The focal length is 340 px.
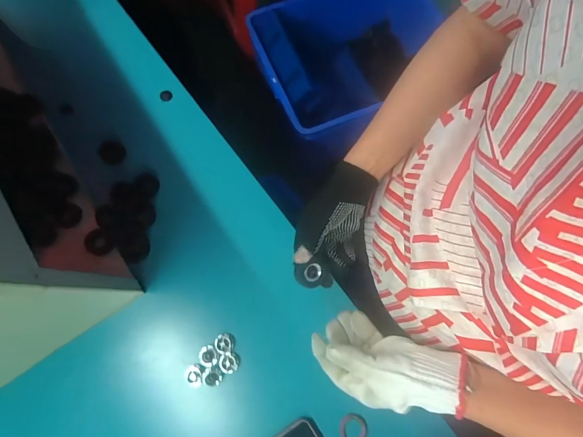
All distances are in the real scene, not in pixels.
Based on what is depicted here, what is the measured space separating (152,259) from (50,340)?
0.187 m

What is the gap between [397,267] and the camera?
0.369 m

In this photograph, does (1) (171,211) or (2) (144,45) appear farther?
(2) (144,45)

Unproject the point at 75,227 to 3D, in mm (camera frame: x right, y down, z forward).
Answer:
(-341, 13, 537)

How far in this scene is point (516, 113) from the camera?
216mm

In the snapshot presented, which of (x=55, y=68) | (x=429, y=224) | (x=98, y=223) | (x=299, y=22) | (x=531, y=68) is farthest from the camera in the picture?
(x=299, y=22)

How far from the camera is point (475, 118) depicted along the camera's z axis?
31.5 centimetres

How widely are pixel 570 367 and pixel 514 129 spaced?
0.146 meters

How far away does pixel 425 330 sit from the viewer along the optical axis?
37.1cm

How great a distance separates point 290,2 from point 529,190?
1217 millimetres

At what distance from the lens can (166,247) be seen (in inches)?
21.71

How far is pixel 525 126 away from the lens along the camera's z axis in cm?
21.3

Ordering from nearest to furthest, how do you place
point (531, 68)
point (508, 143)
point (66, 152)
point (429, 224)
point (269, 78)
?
point (531, 68) < point (508, 143) < point (429, 224) < point (66, 152) < point (269, 78)

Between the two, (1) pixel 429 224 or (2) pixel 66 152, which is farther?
(2) pixel 66 152

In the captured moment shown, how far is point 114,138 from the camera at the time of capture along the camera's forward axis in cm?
58.8

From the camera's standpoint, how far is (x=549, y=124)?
19.8 centimetres

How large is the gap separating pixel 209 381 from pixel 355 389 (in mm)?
219

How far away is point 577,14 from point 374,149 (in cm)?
21.5

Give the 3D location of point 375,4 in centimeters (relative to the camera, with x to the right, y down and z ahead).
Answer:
(31.5, -80.8, 128.2)

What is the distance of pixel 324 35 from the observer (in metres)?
1.300

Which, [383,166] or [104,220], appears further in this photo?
[104,220]

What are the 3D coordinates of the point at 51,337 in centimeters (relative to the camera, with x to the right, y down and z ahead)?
(-36.1, 18.0, 51.4)

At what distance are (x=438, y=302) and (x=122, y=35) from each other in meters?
0.700
